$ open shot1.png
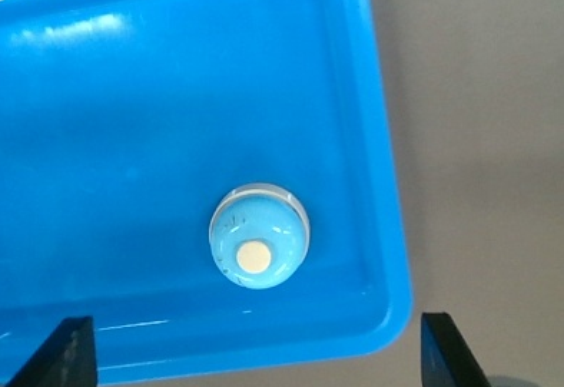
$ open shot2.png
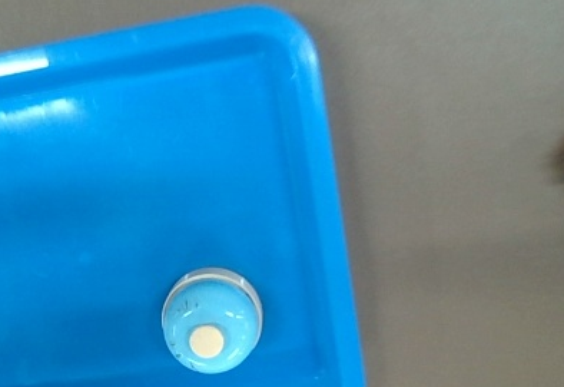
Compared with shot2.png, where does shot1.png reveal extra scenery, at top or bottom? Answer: bottom
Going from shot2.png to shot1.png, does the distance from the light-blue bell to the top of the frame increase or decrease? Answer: decrease
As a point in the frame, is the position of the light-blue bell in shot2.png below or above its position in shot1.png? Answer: below
